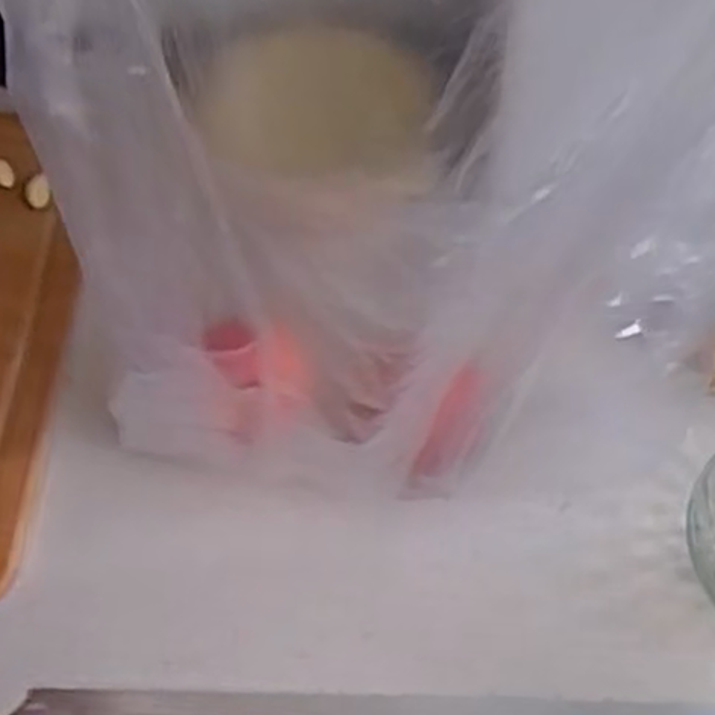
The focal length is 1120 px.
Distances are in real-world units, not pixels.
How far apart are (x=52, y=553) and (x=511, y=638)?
0.806 ft

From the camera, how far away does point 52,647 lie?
1.931ft

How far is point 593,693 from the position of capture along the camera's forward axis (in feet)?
1.859

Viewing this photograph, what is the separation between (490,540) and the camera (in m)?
0.592

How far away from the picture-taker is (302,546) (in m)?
0.604

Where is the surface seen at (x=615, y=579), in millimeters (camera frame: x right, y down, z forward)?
(136, 116, 587)

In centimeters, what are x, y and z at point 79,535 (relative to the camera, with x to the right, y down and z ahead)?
(-14.7, 9.4, 60.8)

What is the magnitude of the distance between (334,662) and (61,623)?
143 mm

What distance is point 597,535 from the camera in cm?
59.5

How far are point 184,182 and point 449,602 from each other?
0.309m

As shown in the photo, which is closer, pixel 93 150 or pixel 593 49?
pixel 93 150

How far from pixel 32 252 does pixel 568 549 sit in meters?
0.352

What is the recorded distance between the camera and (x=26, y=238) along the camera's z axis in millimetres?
666

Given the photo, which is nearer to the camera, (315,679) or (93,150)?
(93,150)

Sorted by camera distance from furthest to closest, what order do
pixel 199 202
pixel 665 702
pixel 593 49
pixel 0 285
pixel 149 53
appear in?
pixel 0 285
pixel 665 702
pixel 593 49
pixel 199 202
pixel 149 53

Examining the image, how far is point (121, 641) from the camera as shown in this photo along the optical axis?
0.593 metres

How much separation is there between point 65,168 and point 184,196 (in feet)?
0.126

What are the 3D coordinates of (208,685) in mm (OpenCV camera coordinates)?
(-76, 167, 583)

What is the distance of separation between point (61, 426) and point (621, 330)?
0.308 metres

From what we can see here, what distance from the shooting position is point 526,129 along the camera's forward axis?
454mm

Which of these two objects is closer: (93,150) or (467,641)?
(93,150)

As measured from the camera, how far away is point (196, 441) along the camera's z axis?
22.42 inches

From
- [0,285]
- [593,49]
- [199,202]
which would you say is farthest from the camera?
[0,285]
